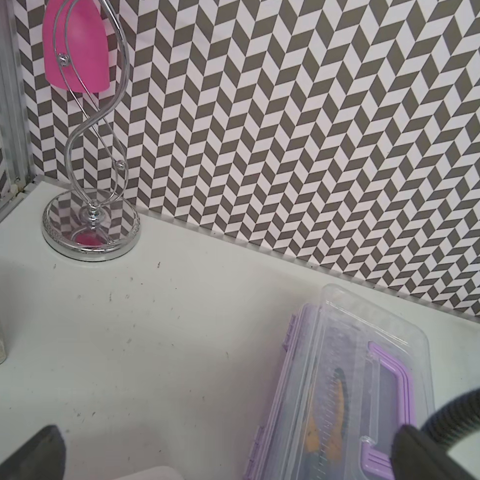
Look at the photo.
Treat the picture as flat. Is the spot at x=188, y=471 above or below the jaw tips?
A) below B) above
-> A
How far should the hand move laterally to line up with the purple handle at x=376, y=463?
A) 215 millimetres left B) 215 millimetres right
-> B
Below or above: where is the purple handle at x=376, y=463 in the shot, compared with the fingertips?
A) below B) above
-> A
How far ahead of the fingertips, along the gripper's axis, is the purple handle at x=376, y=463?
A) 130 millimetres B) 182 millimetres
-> B
